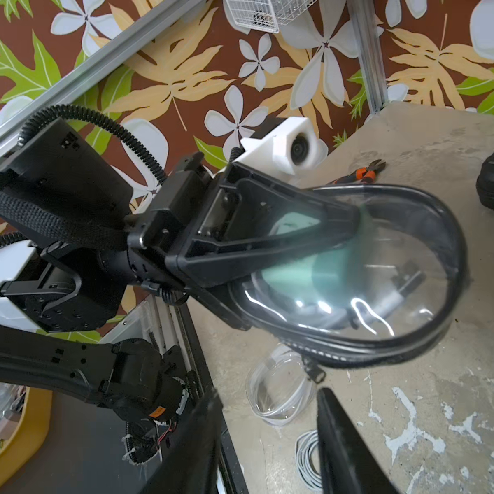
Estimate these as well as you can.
how far sideways is the black-rimmed oval case at column 406, row 300 from the tool tip
I need it in cm.
5.1 centimetres right.

Tell me the sideways distance I'd have to cover to line up with the teal plug at column 299, row 264. I need it in cm.
1.4 centimetres right.

What is the distance between the camera and the black-rimmed oval case at column 406, row 300? I need it in cm.
Around 10.3 centimetres.

How far forward along the gripper's pointing direction does the teal plug at column 299, row 264 sit relative to the gripper's fingertips? I need it in cm.
Around 4.6 centimetres.

